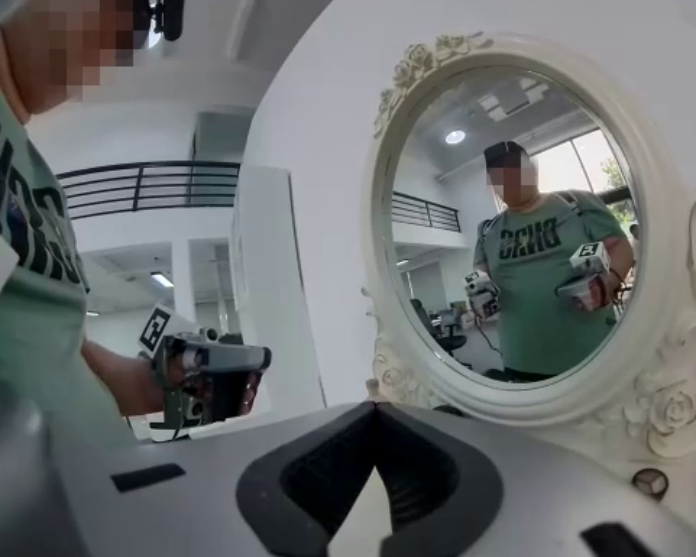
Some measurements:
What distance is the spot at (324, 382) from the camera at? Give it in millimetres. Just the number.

951

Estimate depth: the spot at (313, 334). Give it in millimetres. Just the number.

1006

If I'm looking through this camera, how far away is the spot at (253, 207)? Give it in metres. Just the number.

1.01

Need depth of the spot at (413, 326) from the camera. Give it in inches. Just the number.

17

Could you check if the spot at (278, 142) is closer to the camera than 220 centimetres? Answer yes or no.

Yes.

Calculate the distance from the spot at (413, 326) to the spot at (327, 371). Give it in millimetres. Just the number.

593

